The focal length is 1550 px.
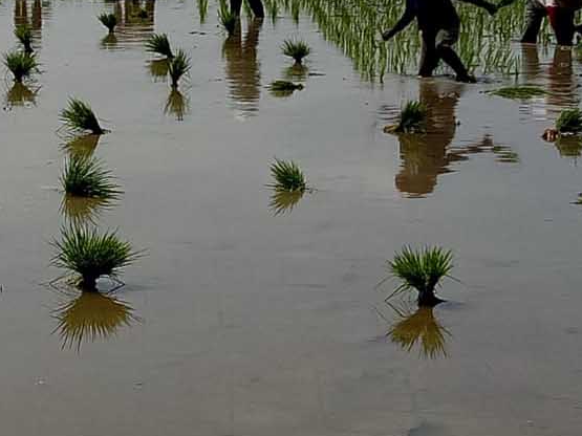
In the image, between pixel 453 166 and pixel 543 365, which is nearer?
pixel 543 365

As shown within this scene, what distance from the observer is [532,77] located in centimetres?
1043

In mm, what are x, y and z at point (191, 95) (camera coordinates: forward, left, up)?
(9481, 609, 749)

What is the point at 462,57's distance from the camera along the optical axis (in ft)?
36.7

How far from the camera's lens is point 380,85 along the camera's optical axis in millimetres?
9915

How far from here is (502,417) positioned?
4.13m

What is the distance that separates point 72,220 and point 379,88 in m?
4.02

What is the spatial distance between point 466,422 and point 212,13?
11185mm

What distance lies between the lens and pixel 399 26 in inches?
394

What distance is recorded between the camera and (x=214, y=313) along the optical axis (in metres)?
4.94

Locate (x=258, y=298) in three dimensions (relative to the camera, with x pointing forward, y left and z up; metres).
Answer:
(5.13, 0.11, -0.26)

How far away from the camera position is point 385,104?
30.2 ft

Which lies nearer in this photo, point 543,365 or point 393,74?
point 543,365

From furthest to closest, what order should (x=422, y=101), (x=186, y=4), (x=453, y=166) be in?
(x=186, y=4) > (x=422, y=101) > (x=453, y=166)

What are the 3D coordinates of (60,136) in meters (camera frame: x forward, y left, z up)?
(7.97, 1.19, 0.42)

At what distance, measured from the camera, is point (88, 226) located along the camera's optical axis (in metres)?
6.00

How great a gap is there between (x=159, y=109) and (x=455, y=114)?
1668 millimetres

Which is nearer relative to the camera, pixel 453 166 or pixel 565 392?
pixel 565 392

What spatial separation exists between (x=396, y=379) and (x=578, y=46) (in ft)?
25.6

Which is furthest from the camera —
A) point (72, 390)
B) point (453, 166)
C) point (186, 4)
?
point (186, 4)

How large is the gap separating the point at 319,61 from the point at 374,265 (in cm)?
568

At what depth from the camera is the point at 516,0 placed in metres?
14.4

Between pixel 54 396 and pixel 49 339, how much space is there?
1.64ft
